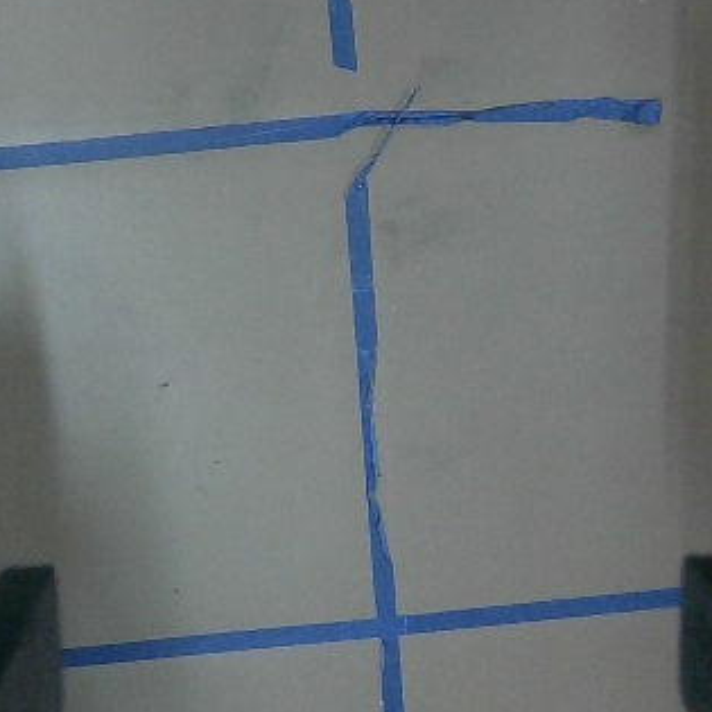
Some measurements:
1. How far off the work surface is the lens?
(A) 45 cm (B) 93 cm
(A) 45 cm
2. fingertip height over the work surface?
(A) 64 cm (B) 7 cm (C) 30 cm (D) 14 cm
(C) 30 cm
